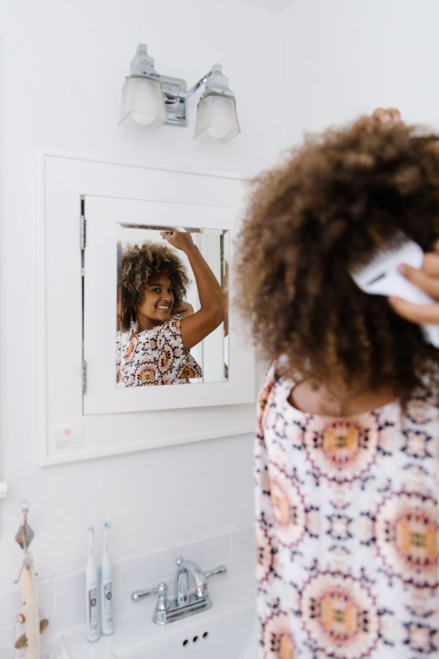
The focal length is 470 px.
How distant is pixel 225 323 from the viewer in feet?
4.74

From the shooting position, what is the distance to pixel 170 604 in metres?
1.32

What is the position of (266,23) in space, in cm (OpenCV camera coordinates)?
(15, -99, 154)

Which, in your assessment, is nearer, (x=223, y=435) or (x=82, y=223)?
(x=82, y=223)

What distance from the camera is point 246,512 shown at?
1527 mm

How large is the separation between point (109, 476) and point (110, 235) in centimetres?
66

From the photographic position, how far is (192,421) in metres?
1.42

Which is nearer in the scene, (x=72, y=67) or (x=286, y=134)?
(x=72, y=67)

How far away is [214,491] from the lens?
1477 mm

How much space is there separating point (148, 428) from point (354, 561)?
2.88ft

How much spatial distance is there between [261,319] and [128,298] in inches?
32.8

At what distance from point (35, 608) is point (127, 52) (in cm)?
146

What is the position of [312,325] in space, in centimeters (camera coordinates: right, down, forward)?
(9, 0, 47)

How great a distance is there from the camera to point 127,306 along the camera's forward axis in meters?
1.30

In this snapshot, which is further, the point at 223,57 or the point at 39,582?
the point at 223,57

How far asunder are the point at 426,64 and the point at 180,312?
2.80 ft

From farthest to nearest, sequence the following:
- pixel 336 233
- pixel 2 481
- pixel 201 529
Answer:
1. pixel 201 529
2. pixel 2 481
3. pixel 336 233

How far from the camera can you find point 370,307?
1.56ft

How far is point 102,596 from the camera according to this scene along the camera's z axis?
1.26 metres

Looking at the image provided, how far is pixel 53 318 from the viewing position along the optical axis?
1219 millimetres

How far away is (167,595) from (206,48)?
1.63 m

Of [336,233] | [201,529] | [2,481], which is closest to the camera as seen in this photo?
[336,233]

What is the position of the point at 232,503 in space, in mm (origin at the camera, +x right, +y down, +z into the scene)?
(43, 554, 1506)
